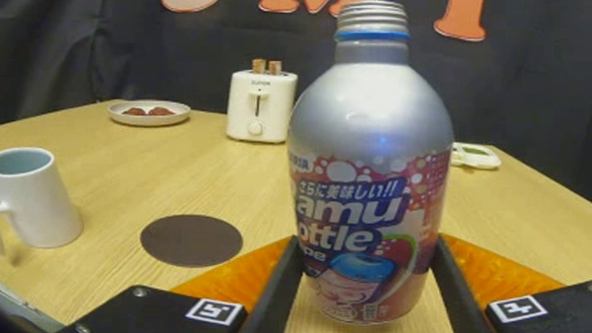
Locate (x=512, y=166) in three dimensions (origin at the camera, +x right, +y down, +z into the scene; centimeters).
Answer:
(47.4, 1.4, 60.0)

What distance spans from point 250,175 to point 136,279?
0.30 meters

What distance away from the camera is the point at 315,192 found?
0.377 ft

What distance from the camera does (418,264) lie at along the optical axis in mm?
125

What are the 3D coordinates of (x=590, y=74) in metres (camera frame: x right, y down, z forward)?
(0.877, -0.296, 0.630)

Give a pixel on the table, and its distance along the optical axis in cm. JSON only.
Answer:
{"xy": [152, 174], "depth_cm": 43.4}

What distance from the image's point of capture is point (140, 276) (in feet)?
0.74

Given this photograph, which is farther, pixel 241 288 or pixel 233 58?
pixel 233 58

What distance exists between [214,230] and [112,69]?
87.2cm

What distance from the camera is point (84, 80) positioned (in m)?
0.81

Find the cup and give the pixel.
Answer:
[32,197]

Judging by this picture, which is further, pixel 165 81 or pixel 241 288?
pixel 165 81

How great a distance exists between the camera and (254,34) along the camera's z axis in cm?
86.2

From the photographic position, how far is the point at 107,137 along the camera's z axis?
1.840 feet

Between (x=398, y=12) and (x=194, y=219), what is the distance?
0.31 meters

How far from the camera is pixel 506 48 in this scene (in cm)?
72.5

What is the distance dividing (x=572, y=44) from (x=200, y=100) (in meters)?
1.18

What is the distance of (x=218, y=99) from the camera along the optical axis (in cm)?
95.4
